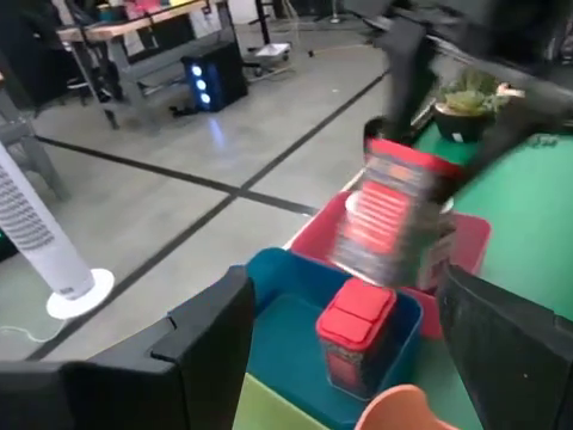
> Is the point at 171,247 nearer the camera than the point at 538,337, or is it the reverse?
The point at 538,337.
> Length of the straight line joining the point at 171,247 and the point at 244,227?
Approximately 0.40 m.
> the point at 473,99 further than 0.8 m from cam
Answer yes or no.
No.
